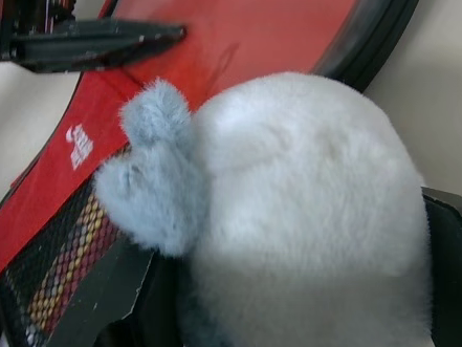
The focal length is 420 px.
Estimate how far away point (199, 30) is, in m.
0.173
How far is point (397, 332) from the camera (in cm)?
7.9
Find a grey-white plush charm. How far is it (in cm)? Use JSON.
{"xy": [282, 191], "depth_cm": 7.2}
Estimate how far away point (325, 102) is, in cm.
8.2
